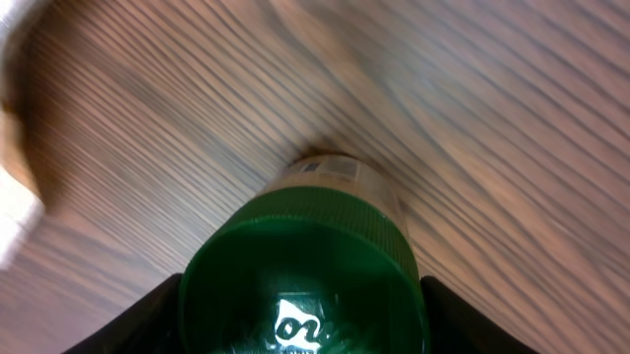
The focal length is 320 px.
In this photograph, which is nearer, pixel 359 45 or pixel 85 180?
pixel 359 45

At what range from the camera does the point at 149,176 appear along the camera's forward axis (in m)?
0.169

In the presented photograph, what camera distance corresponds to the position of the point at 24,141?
0.562ft

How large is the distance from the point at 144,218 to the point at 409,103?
0.153 m

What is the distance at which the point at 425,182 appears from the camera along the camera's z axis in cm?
15.2

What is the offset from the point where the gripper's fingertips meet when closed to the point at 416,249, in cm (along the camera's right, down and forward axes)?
(5.4, 0.3, 6.9)

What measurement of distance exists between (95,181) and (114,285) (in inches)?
2.72

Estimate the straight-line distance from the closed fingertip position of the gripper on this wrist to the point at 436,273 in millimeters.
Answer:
99

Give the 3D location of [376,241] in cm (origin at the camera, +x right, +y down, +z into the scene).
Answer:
(1.5, 1.5, 7.4)

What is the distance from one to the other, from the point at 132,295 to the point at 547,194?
0.236 meters

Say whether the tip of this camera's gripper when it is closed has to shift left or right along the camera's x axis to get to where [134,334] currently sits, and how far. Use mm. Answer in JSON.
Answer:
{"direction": "left", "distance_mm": 35}

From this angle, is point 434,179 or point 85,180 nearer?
point 434,179

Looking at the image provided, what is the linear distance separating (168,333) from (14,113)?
0.526ft

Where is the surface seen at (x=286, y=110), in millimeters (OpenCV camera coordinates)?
(-12, -30, 149)

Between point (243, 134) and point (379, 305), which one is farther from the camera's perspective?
point (243, 134)

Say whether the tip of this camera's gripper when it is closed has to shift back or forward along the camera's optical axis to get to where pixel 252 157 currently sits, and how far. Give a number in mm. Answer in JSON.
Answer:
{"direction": "forward", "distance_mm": 64}

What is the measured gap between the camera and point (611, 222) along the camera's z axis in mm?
148

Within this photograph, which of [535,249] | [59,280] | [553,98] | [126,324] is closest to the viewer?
[126,324]

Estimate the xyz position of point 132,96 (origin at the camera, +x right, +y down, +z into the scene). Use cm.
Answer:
(-8.8, -3.9, 15.6)

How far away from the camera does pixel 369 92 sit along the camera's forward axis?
5.61 inches

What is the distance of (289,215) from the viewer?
73 millimetres

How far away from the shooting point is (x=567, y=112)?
13.5cm

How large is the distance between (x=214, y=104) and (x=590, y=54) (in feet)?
0.530

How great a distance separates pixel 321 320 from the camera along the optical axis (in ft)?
0.251

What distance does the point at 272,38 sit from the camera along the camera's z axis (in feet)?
0.460

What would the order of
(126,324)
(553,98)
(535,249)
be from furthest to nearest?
(535,249) → (553,98) → (126,324)

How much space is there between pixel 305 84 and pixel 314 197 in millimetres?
78
